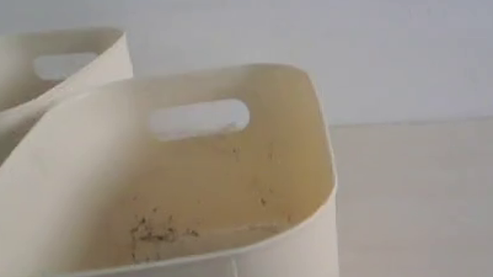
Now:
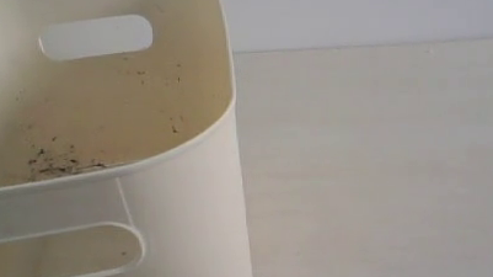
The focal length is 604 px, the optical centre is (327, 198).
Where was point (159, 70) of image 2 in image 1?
[252, 148]
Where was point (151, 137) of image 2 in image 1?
[241, 208]
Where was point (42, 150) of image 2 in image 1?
[143, 220]
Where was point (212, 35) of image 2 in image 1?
[303, 118]
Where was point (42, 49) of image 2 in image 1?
[150, 130]
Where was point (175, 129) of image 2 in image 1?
[263, 202]
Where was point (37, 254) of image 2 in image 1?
out of view
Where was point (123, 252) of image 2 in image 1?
out of view
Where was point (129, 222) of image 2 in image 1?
out of view
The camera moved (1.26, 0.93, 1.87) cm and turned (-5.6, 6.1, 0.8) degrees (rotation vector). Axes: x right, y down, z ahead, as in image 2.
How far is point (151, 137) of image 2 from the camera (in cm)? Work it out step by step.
Same point in image 1: (241, 208)
Lens distortion: small
Without the rotation = (241, 208) rotated by (5.6, -6.1, -0.8) degrees = (173, 150)
Shift in x = 173 - 151 = 22 px
Pixels from centre = 173 - 327 = -154 px
Depth = (focal length · move right - pixels from centre · move ahead) / shift = (604 · 1.26 - (-154) · 1.87) / 22 = (761.04 - (-287.98)) / 22 = 1049.02 / 22 = 47.7 cm
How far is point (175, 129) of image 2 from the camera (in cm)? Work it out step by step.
Same point in image 1: (263, 202)
Lens distortion: small
Without the rotation = (263, 202) rotated by (5.6, -6.1, -0.8) degrees = (196, 144)
Shift in x = 196 - 175 = 21 px
Pixels from centre = 196 - 327 = -131 px
Depth = (focal length · move right - pixels from centre · move ahead) / shift = (604 · 1.26 - (-131) · 1.87) / 21 = (761.04 - (-244.97)) / 21 = 1006.01 / 21 = 47.9 cm
